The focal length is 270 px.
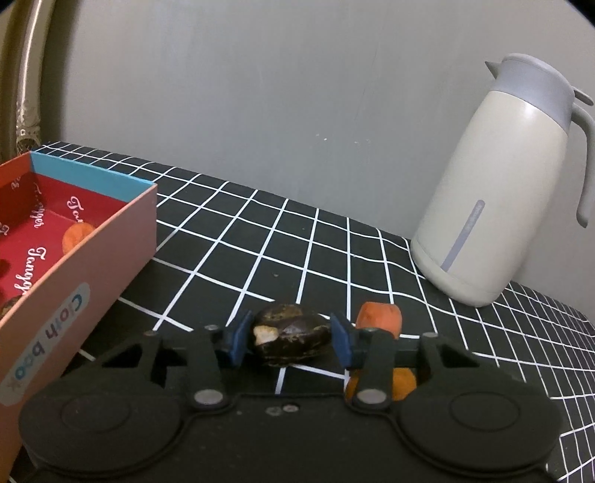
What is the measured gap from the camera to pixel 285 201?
0.32 metres

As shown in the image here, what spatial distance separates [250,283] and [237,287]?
1.1 centimetres

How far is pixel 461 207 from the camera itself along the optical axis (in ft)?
0.70

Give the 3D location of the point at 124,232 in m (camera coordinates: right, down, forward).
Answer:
(-0.095, -0.010, 0.136)

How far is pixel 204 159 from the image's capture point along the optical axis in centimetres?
36.2

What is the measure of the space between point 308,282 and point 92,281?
0.15 m

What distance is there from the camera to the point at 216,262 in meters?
0.20

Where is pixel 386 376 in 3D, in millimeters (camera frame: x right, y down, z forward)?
(24, 33, 63)

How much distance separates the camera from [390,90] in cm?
27.3

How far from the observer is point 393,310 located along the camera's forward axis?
165mm

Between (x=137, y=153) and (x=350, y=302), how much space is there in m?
0.39

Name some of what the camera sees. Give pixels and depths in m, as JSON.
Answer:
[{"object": "cardboard box", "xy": [112, 245], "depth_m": 0.126}, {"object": "jug", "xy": [495, 200], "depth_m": 0.190}, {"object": "white grid", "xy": [298, 237], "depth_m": 0.263}, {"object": "orange fruit", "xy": [379, 314], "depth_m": 0.162}]

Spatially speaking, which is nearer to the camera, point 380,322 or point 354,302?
point 380,322

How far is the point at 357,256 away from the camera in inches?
10.32

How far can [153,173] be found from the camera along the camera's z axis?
0.30 metres

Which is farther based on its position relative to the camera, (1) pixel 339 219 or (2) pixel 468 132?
(1) pixel 339 219

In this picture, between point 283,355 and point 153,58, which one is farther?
point 153,58

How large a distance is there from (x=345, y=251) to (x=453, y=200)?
11.8 centimetres
